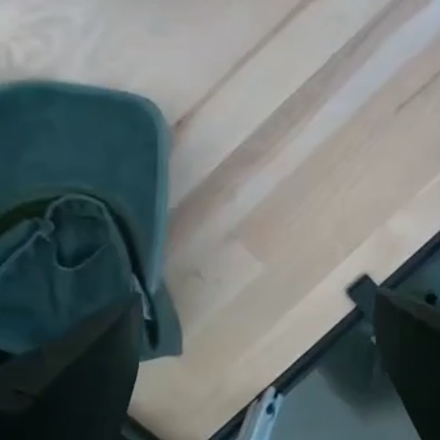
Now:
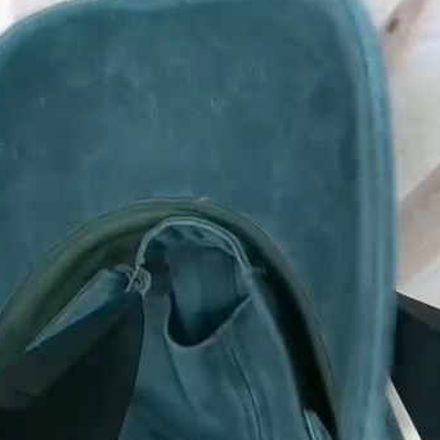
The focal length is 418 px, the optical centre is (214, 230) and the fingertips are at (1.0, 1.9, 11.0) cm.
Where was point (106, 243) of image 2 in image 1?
[24, 207]
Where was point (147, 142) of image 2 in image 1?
[58, 154]
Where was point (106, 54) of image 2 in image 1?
[46, 109]
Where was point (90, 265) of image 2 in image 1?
[13, 218]
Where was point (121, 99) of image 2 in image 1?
[47, 130]
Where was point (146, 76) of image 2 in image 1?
[63, 121]
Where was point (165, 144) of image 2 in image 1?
[68, 157]
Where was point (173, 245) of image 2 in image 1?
[65, 210]
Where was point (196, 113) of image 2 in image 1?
[87, 144]
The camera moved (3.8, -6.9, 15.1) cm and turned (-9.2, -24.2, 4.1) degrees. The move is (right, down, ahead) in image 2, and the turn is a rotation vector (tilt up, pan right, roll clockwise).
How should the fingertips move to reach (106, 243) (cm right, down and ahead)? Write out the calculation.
Same point in image 1: (24, 207)
Lens distortion: small
Corrected for the turn = (24, 207) rotated by (9.2, 24.2, -4.1) degrees = (207, 150)
Parallax in x = 207 - 106 = 101 px
Pixels from centre = 207 - 214 = -7 px
Depth = (focal length · move right - pixels from centre · move ahead) / parallax = (418 · 3.8 - (-7) · 15.1) / 101 = (1588.4 - (-105.7)) / 101 = 1694.1 / 101 = 16.8 cm
Right of the camera = (x - centre x) · depth / focal length = (106 - 214) · 16.8 / 418 = -4.3 cm
Down from the camera = (y - centre y) · depth / focal length = (243 - 230) · 16.8 / 418 = 0.5 cm
From the fingertips = (right, down, depth) - fingertips = (-4.3, 0.5, 16.8) - (1.0, 1.9, 11.0) = (-5.3, -1.4, 5.8) cm
If I closed now, would that point be between the fingertips? no
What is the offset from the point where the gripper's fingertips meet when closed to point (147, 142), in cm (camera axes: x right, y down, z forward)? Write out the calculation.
Same point in image 1: (58, 154)
Lens distortion: small
Corrected for the turn = (58, 154) rotated by (9.2, 24.2, -4.1) degrees = (232, 94)
Parallax in x = 232 - 147 = 85 px
Pixels from centre = 232 - 214 = 18 px
Depth = (focal length · move right - pixels from centre · move ahead) / parallax = (418 · 3.8 - 18 · 15.1) / 85 = (1588.4 - 271.8) / 85 = 1316.6 / 85 = 15.5 cm
Right of the camera = (x - centre x) · depth / focal length = (147 - 214) · 15.5 / 418 = -2.5 cm
Down from the camera = (y - centre y) · depth / focal length = (142 - 230) · 15.5 / 418 = -3.3 cm
From the fingertips = (right, down, depth) - fingertips = (-2.5, -3.3, 15.5) - (1.0, 1.9, 11.0) = (-3.5, -5.2, 4.5) cm
If I closed now, would that point be between the fingertips? no
